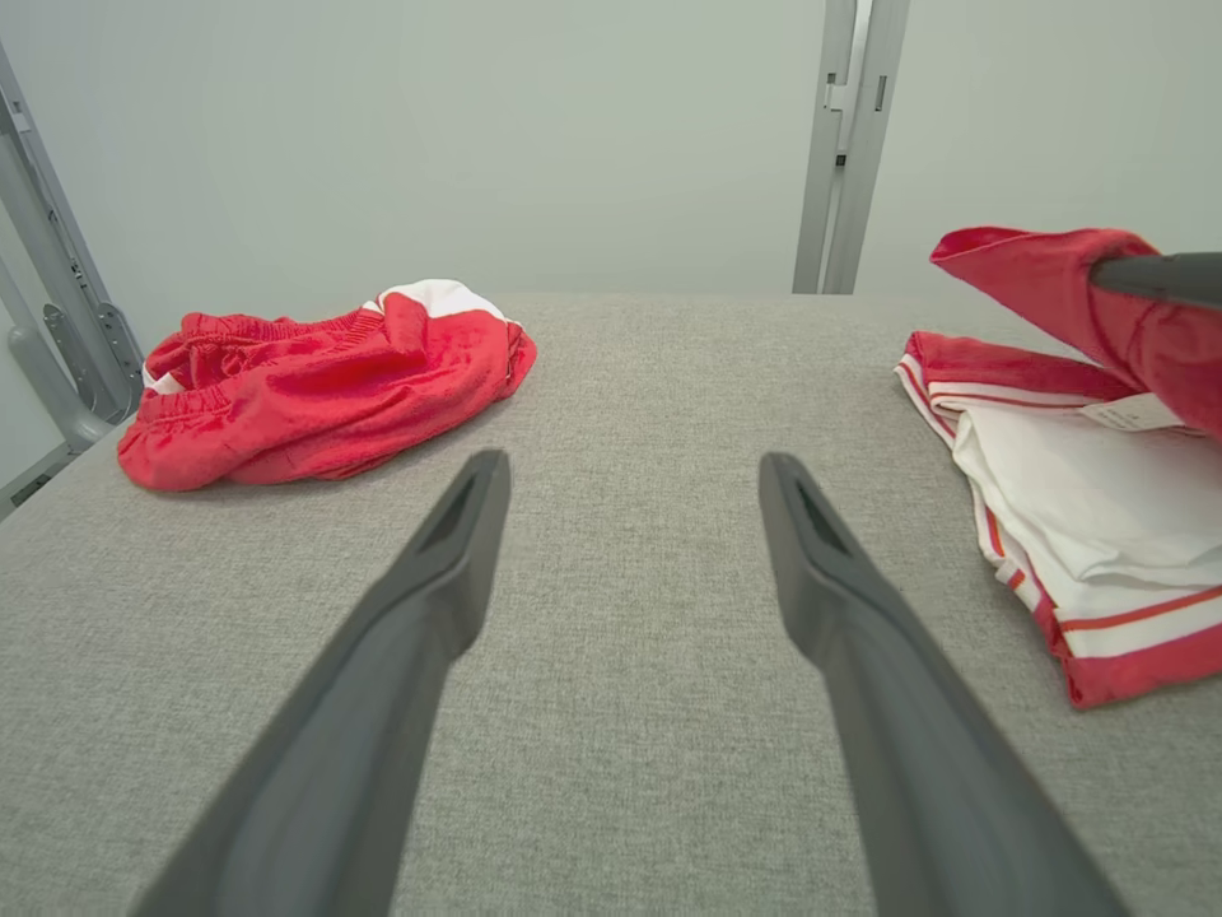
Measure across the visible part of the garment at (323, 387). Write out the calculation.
Actual size ≈ 22.1 cm
Endpoints: (138, 414), (533, 358)
Size in pixels = √((533 − 138)² + (414 − 358)²) = 399 px
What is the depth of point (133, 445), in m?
0.330
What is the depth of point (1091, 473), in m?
0.262
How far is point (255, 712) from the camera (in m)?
0.214
